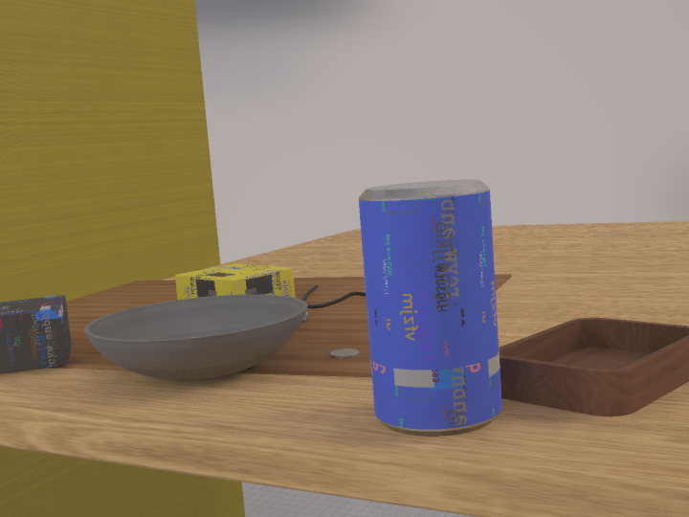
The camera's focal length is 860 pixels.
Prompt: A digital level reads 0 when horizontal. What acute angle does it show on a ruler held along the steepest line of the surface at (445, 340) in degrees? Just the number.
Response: 90

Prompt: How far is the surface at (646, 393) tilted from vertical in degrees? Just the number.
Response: 0

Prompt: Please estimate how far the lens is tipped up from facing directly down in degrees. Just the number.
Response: 83

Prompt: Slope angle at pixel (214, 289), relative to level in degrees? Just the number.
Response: 90

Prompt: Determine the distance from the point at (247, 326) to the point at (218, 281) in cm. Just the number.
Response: 16.2

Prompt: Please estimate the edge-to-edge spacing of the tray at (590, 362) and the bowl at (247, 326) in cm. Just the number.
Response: 13.1

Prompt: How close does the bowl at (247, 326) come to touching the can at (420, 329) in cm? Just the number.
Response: 9.1

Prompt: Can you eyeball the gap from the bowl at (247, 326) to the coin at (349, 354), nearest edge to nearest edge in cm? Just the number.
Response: 2.8

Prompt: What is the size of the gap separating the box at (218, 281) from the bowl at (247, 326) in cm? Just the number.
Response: 11.9

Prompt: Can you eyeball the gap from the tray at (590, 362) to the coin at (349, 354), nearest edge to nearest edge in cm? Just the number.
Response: 11.9

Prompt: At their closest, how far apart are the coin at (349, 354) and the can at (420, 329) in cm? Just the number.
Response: 10.5

